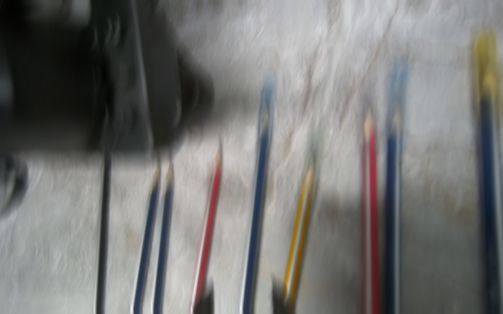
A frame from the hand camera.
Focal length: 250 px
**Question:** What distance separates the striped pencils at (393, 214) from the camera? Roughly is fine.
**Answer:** Its depth is about 0.14 m.

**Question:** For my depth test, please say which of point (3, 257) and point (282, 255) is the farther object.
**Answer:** Probably point (3, 257).

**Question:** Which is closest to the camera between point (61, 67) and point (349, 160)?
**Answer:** Should be point (61, 67).

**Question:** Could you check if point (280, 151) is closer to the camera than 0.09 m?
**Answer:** No

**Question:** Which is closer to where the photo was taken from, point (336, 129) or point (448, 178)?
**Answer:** That's point (448, 178).

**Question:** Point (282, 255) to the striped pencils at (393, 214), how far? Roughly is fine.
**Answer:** Close to 0.07 m.

